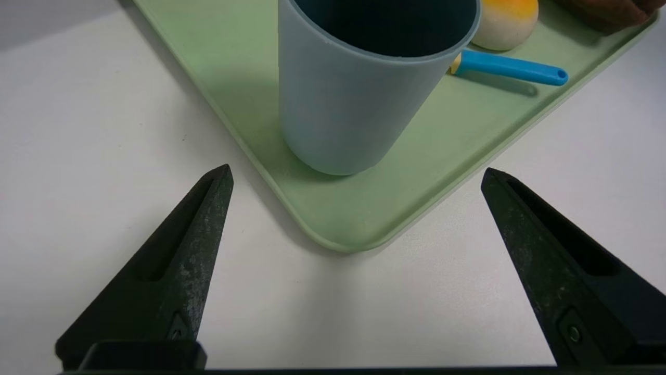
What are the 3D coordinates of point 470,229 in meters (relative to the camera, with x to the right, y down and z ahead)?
(0.083, 0.024, 0.202)

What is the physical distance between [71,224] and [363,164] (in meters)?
0.155

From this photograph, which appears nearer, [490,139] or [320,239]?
[320,239]

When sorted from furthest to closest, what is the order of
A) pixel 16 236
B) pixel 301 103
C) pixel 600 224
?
pixel 600 224
pixel 16 236
pixel 301 103

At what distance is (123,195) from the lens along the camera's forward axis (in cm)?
18.1

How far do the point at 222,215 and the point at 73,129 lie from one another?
0.472ft

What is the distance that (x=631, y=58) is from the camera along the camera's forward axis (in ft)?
0.913

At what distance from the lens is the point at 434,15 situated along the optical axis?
135 mm

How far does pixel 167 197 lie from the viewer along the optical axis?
183 millimetres

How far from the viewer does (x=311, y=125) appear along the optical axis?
0.497 ft

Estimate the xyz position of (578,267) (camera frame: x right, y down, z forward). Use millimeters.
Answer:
(58, 18, 78)

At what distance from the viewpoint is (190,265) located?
0.084m

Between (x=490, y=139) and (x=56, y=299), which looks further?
(x=490, y=139)

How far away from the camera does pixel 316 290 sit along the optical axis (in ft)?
0.581

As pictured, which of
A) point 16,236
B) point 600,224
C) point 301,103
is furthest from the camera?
point 600,224

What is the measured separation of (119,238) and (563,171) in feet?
0.906

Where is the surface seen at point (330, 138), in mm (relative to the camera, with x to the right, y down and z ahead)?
(-1, -23, 152)

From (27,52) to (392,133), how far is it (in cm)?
22.8

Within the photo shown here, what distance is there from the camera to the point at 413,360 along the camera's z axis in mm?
171

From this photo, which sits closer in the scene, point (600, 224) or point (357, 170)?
point (357, 170)

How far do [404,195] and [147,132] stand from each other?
0.512 ft

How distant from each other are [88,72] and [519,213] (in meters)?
0.244

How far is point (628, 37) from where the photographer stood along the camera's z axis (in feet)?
0.936
